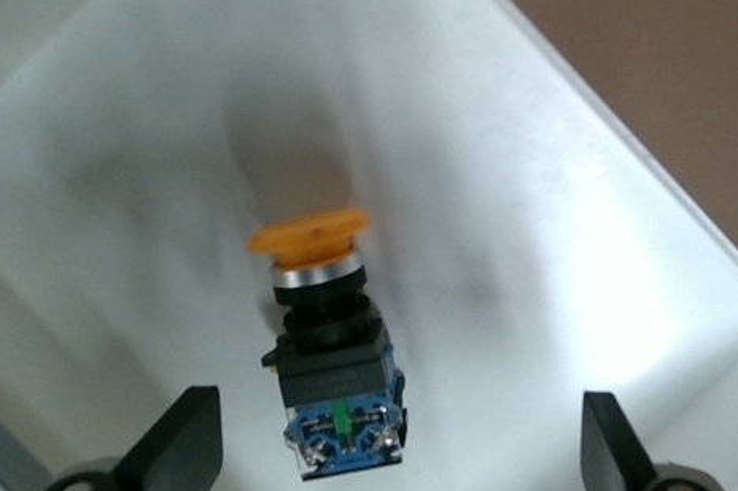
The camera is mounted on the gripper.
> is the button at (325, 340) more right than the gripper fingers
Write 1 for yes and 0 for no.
0
